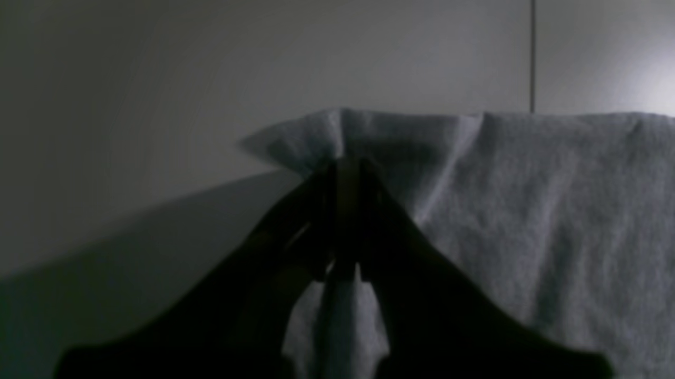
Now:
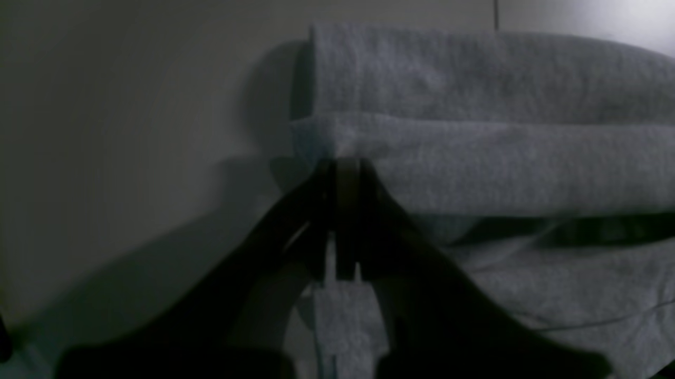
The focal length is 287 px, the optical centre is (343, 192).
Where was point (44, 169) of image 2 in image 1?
out of view
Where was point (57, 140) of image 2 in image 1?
out of view
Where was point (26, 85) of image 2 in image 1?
out of view
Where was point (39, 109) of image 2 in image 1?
out of view
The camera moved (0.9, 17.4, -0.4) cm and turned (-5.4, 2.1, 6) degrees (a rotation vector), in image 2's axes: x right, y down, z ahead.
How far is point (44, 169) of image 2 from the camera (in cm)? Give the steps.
Same point in image 1: out of view, so can't triangulate
Depth by eye ≈ 13.5 cm
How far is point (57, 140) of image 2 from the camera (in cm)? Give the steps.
Same point in image 1: out of view, so can't triangulate
Depth by eye ≈ 13.5 cm
